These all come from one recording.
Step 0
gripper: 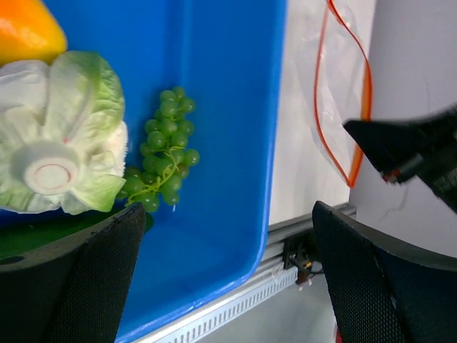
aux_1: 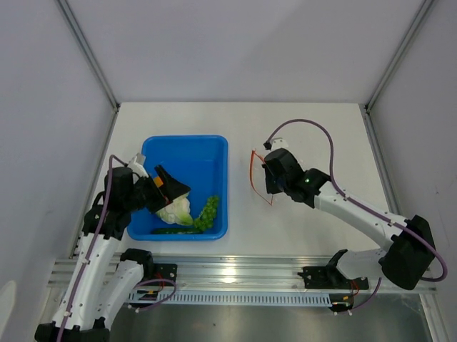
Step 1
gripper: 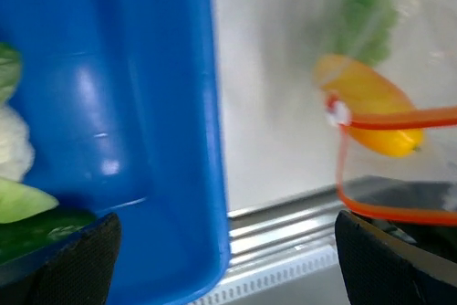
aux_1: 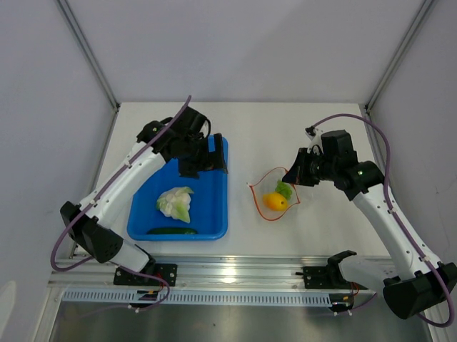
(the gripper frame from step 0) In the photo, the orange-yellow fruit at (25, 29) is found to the left of the gripper.
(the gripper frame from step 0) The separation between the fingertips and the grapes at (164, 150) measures eighteen centimetres.
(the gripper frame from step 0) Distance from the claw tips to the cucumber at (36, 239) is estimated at seventeen centimetres.
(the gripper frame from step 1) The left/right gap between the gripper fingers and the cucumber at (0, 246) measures twenty centimetres left.
